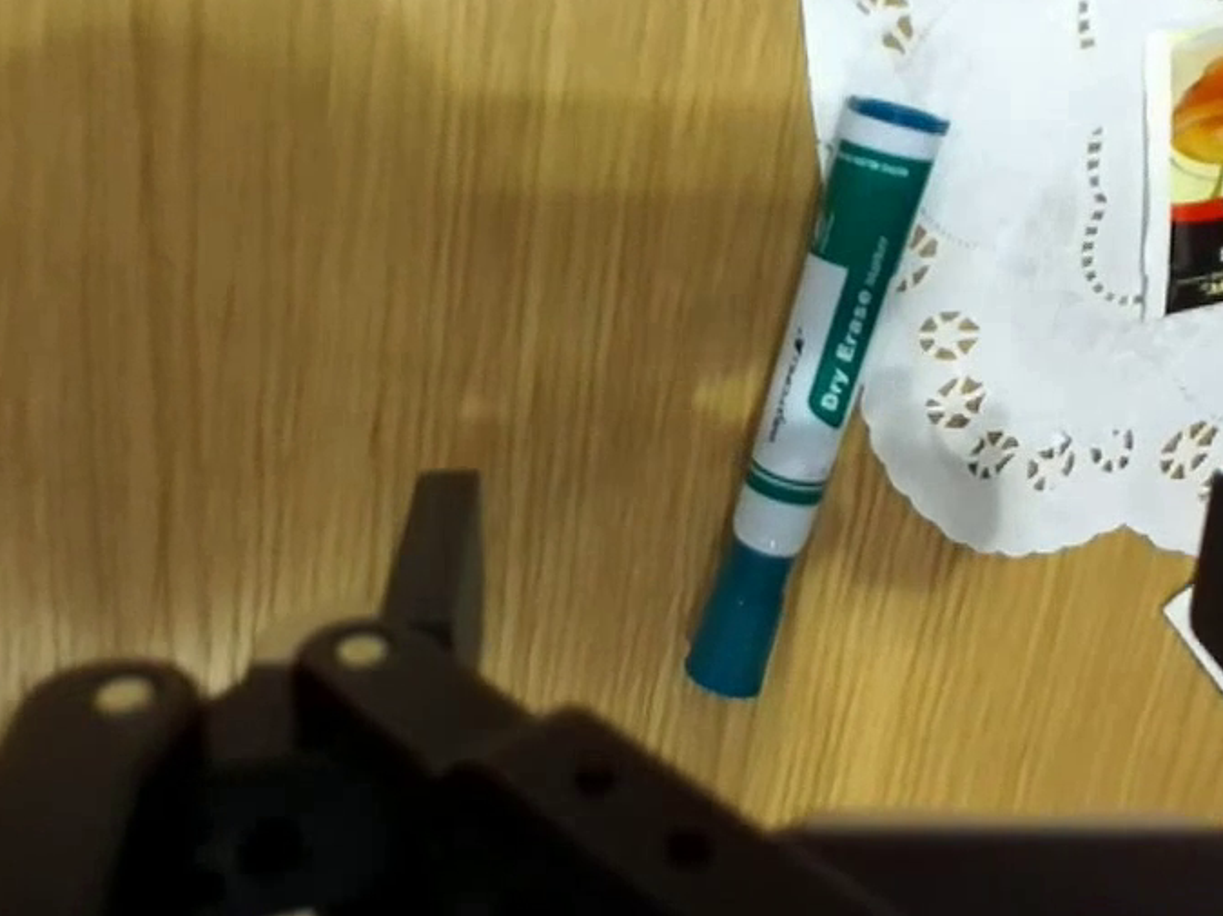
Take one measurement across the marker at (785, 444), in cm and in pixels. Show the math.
True size: about 12.5 cm
Opposite edges: (705, 690), (898, 104)
Apparent size = sqrt((898 - 705)^2 + (690 - 104)^2) = 617 px
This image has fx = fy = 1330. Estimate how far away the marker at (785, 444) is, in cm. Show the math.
Depth = focal length * true size / apparent size = 1330 * 12.5 / 617 = 26.9 cm
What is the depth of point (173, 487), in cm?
25.9
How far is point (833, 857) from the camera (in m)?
0.09
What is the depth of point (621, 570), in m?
0.29
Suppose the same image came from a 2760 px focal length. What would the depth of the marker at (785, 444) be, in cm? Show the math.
Depth = focal length * true size / apparent size = 2760 * 12.5 / 617 = 55.9 cm
